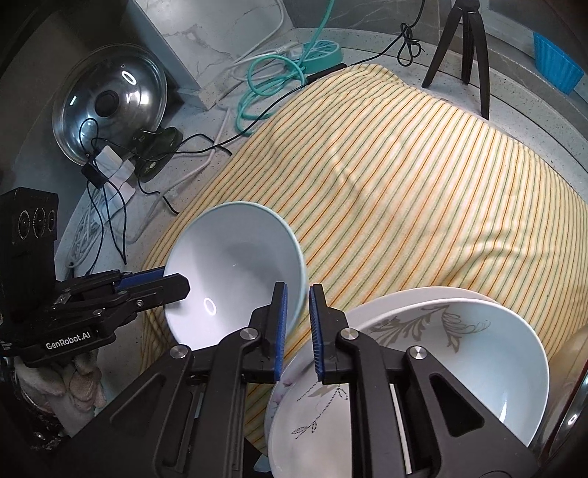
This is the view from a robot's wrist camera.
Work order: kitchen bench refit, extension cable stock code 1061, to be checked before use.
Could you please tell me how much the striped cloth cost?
I'm sorry, but the cloth's price can't be told from the photo.
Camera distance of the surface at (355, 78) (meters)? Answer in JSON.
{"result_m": 0.256}
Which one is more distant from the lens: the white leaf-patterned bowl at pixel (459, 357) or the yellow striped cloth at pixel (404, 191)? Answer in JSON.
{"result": "yellow striped cloth"}
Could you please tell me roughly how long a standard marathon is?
About 42.2 kilometres.
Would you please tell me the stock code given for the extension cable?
1061
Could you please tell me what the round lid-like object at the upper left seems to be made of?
It seems to be made of shiny metal, perhaps with some glass.
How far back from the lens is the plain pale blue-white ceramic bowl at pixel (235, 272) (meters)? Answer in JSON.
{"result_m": 0.168}
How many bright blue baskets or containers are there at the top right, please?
Just one.
